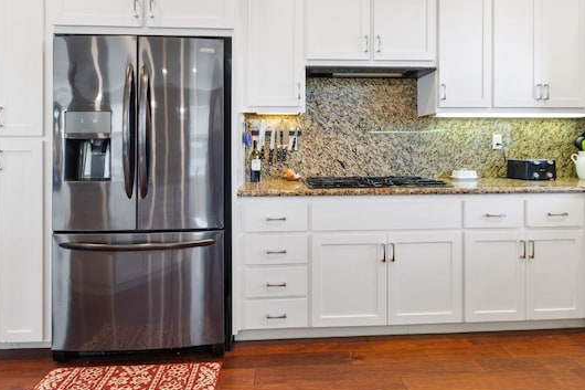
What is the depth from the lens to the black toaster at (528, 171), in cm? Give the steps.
Edges: (506, 169), (556, 169)
Actual size across the line of sight ≈ 35.4 cm
Size in the image = 556 - 506 = 50 px
Focal length ≈ 390 px
Depth = focal length · actual size / size in the image = 390 · 35.4 / 50 = 276.1 cm
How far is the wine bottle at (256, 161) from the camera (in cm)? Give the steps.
Edges: (255, 140), (254, 182)
Actual size across the line of sight ≈ 29.6 cm
Size in the image = √((255 - 254)² + (182 - 140)²) = 42 px
Depth = focal length · actual size / size in the image = 390 · 29.6 / 42 = 274.9 cm
